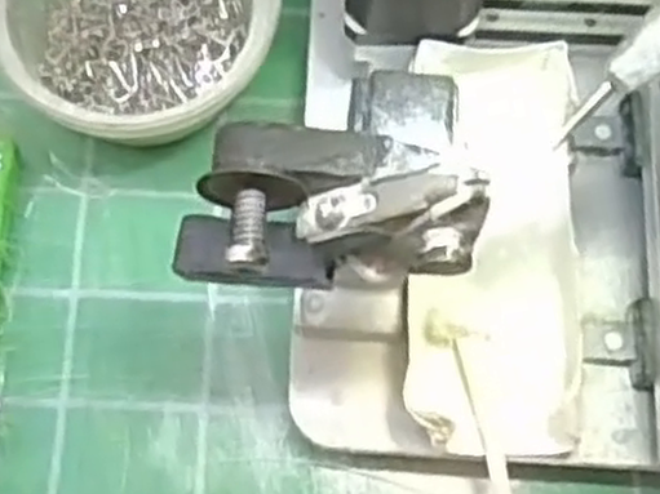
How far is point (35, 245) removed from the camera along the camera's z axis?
341mm

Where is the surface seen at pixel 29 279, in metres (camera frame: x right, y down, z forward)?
(-0.104, 0.011, 0.337)

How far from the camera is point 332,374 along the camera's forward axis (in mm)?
312

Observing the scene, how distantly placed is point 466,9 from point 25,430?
19.4 cm

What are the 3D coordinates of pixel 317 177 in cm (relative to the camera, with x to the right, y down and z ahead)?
(-0.3, -1.5, 21.5)

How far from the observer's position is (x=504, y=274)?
0.33 meters

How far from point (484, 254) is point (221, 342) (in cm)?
9.3

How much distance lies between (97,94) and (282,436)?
0.13 metres

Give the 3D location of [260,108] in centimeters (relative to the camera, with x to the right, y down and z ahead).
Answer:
(-2.6, -5.1, 36.8)

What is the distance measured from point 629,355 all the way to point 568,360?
2.0 cm

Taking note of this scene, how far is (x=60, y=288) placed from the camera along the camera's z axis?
1.107ft

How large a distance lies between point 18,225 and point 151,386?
0.244ft

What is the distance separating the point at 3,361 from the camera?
0.33 m

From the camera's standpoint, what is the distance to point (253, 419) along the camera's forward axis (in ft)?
1.08

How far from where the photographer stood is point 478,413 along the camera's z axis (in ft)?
1.01

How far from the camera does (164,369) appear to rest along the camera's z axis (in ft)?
1.09

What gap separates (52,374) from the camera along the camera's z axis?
32.8 centimetres

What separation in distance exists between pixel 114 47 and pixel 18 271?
0.09 meters
